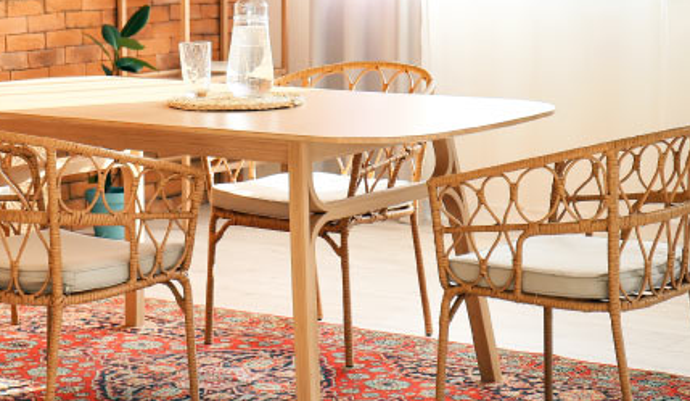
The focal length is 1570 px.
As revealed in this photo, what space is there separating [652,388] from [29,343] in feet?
5.32

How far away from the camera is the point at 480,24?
5963 mm

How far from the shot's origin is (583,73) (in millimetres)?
5772

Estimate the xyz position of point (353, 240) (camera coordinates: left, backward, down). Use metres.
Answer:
(-0.03, -5.73, 0.15)

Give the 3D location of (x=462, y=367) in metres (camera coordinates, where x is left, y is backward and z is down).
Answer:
(-0.29, -3.93, 0.42)

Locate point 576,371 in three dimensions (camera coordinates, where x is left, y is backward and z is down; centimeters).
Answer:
(-57, -389, 42)

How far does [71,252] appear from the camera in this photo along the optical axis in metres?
3.24

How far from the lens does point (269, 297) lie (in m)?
4.78

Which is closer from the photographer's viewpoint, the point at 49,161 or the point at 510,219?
the point at 49,161

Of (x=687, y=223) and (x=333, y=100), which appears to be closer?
(x=687, y=223)

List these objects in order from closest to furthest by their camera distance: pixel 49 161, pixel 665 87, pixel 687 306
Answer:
pixel 49 161
pixel 687 306
pixel 665 87

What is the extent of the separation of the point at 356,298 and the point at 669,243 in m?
1.73

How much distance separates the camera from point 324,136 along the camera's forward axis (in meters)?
3.10

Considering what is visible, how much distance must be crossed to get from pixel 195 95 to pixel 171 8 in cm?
253

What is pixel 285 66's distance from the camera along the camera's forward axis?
631cm

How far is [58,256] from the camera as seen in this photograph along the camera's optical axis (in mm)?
3066

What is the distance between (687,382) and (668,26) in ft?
7.08

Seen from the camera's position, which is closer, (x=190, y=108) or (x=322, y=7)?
(x=190, y=108)

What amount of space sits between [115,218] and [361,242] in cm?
260

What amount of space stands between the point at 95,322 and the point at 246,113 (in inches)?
44.8

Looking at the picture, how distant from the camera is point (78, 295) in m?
3.12

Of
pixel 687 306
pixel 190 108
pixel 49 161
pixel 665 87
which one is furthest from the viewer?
pixel 665 87

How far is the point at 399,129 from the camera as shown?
322 centimetres
